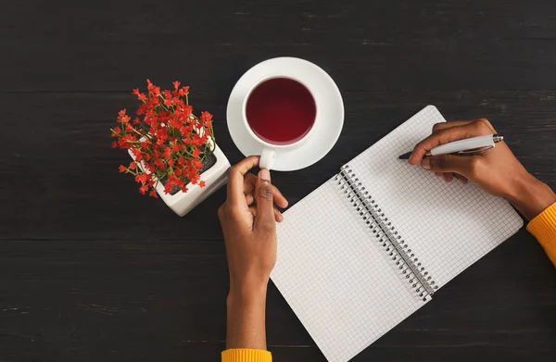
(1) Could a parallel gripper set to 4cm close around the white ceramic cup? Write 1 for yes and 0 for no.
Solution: 0
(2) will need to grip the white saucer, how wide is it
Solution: About 14.8cm.
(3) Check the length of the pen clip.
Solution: About 4.6cm.
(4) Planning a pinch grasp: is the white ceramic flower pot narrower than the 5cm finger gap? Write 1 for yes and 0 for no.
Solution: 0
